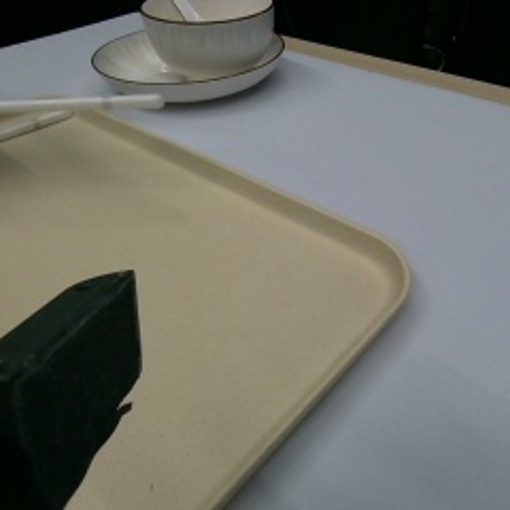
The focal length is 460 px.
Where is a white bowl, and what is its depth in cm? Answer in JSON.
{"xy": [219, 43], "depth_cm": 37.7}
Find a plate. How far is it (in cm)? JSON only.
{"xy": [126, 60], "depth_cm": 44.7}
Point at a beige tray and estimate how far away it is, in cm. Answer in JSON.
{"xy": [73, 202], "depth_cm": 29.6}
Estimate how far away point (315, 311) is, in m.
0.22
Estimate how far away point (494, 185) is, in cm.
30.4
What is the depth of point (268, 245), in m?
0.26
